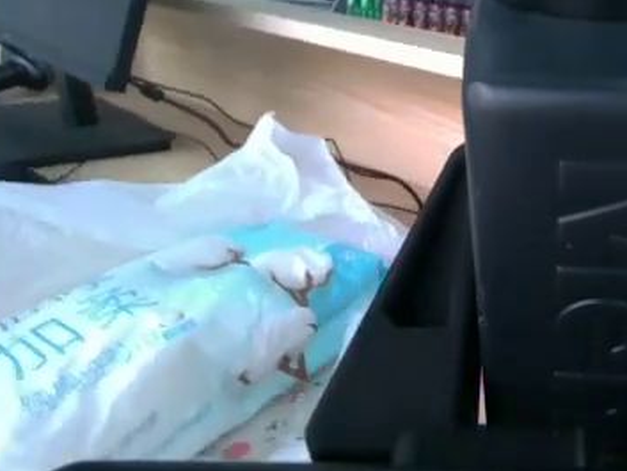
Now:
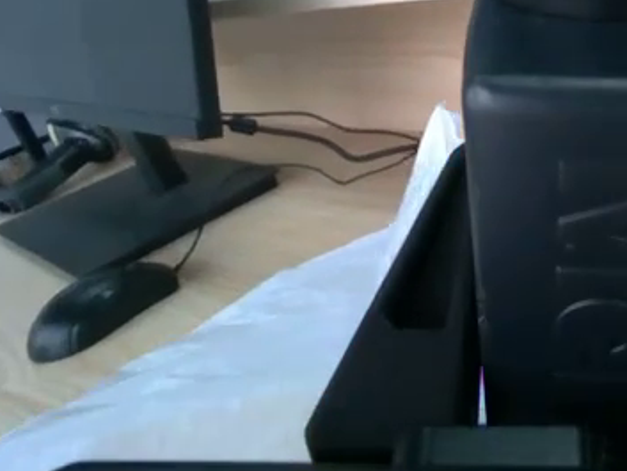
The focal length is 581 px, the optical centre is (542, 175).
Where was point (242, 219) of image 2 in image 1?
[123, 163]
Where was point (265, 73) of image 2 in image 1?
[199, 60]
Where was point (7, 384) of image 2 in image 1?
out of view
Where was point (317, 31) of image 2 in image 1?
[245, 39]
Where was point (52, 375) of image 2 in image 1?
out of view
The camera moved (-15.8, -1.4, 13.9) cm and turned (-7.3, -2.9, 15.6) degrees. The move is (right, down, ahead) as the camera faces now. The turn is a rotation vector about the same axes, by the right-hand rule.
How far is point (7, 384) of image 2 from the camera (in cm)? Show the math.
In image 1: out of view, so can't triangulate
Depth ≈ 35.9 cm
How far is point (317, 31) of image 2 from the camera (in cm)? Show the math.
In image 1: (245, 39)
Lens distortion: small
With the camera's turn undone = (245, 39) rotated by (7.3, 2.9, -15.6) degrees = (238, 47)
Disparity in x = 238 − 317 = -79 px
Pixels from centre = 238 − 542 = -304 px
Depth = (focal length × move right − pixels from centre × move ahead) ÷ disparity = (581 × (-15.8) − (-304) × 13.9) ÷ (-79) = (-9179.8 − (-4225.6)) ÷ (-79) = -4954.2 ÷ (-79) = 62.7 cm
